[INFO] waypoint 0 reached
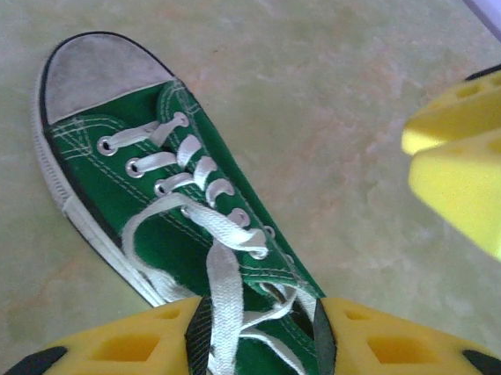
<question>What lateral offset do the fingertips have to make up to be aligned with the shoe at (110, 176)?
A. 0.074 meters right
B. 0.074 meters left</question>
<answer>B</answer>
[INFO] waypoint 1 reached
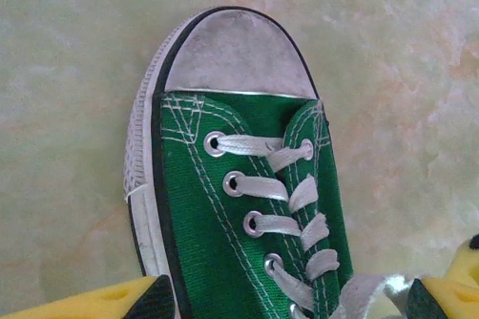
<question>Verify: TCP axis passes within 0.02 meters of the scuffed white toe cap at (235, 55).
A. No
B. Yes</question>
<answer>A</answer>
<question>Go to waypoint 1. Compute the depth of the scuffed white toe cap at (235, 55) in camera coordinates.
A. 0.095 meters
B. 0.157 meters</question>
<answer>B</answer>
